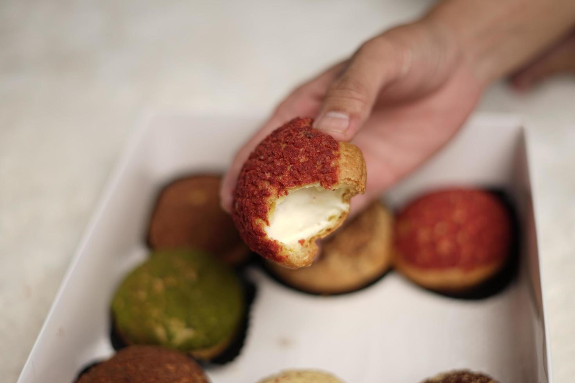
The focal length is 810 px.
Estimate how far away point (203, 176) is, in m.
0.51
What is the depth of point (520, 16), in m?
0.52
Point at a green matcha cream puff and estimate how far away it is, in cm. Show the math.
Location: (180, 303)
Opposite edges: (112, 303), (243, 305)
Size in the image = sqrt((243 - 112)**2 + (305 - 303)**2) = 131 px
True size ~ 6.9 cm
Distance = focal length * true size / size in the image = 810 * 6.9 / 131 = 42.7 cm
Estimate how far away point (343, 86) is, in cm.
37.8
